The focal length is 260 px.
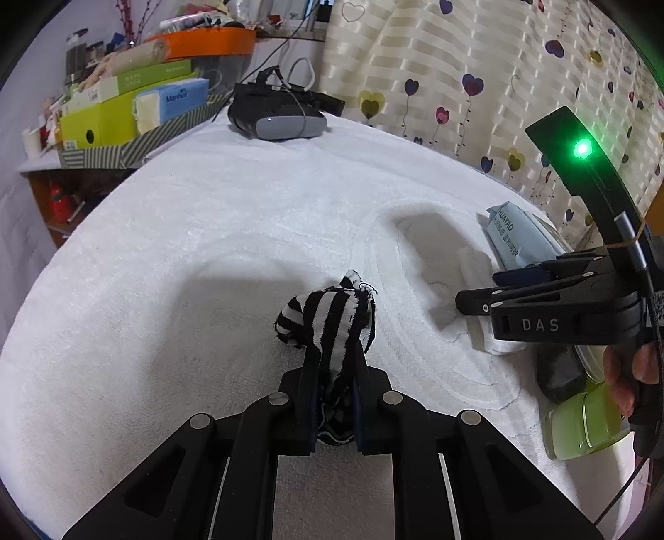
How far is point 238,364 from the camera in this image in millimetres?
123

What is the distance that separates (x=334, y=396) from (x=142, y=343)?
0.359ft

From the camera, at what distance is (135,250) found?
0.150m

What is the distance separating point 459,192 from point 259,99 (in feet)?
1.040

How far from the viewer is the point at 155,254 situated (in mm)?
152

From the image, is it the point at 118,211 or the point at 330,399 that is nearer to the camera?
the point at 330,399

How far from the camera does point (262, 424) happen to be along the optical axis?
0.065 meters

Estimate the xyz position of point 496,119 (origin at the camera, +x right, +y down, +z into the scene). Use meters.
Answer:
(0.427, -0.423, 0.459)

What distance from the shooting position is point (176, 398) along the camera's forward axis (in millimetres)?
101

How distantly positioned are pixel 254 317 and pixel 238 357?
27mm

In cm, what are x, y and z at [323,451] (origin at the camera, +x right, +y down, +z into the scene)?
(-0.4, 8.1, 10.4)

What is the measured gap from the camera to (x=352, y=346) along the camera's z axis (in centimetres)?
9.7

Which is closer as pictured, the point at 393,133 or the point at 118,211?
the point at 118,211

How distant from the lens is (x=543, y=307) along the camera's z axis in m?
0.083

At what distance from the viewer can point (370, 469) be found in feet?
0.331

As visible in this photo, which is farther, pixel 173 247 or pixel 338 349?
pixel 173 247

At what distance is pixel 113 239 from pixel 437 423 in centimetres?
24.2
